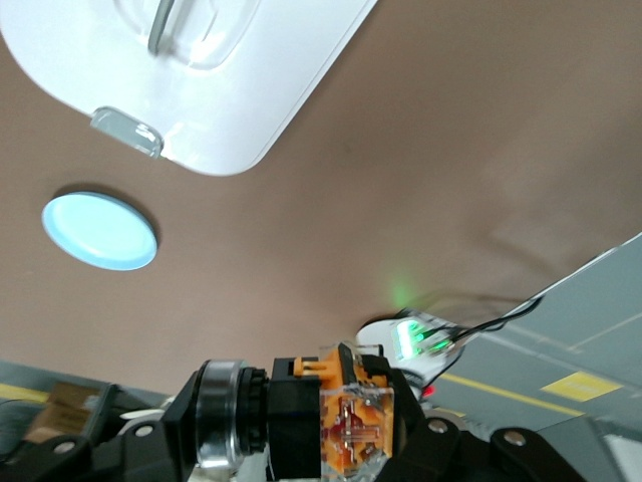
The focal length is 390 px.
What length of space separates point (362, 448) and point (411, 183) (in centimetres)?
51.4

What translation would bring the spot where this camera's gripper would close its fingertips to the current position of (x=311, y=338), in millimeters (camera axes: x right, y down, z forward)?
(-18, 173, 776)

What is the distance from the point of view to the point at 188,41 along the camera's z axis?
1.021 feet

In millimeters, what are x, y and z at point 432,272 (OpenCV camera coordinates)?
(211, 58, 747)

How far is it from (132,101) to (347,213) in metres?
0.373

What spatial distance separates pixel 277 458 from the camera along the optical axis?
0.392 feet

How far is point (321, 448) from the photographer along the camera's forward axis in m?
0.122

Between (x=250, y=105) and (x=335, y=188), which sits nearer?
(x=250, y=105)

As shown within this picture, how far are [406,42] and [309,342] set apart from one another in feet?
2.317

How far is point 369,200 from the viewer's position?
0.622m

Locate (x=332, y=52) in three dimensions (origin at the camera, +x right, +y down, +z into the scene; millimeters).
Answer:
(8, -156, 317)

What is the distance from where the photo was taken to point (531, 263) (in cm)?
72.3

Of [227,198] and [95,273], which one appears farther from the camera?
[95,273]

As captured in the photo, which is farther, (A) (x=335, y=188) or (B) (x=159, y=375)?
(B) (x=159, y=375)

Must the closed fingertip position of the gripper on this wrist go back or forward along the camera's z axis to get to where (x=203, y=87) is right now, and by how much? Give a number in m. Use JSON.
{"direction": "forward", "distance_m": 0.172}

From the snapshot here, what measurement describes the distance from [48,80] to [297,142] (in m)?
0.295

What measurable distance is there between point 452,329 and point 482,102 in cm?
50.7

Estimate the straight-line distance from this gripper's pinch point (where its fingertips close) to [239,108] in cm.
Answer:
26.7

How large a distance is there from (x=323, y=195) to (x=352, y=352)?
491 mm

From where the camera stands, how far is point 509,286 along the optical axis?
773mm

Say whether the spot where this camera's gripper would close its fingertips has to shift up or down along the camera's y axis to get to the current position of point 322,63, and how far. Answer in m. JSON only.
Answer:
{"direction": "up", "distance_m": 0.209}

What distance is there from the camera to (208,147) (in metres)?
0.380

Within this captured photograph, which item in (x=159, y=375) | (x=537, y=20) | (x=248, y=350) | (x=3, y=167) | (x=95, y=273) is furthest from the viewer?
(x=159, y=375)

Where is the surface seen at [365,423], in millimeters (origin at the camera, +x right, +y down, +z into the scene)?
(13, 57, 121)

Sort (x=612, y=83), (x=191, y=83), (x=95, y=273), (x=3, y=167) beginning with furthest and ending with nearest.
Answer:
1. (x=95, y=273)
2. (x=3, y=167)
3. (x=612, y=83)
4. (x=191, y=83)

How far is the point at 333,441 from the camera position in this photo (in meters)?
0.122

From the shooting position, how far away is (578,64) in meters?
0.461
